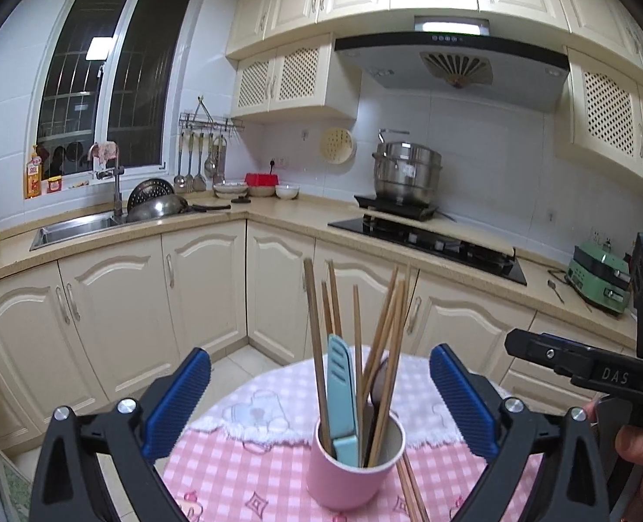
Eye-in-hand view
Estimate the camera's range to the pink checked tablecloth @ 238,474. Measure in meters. 0.221 meters
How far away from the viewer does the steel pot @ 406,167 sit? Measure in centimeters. 95.1 centimeters
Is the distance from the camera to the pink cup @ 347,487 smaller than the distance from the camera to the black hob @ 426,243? yes
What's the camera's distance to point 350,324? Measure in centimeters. 101.0 centimeters
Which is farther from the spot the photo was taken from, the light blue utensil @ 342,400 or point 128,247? point 128,247
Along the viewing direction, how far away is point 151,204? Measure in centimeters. 97.7 centimeters
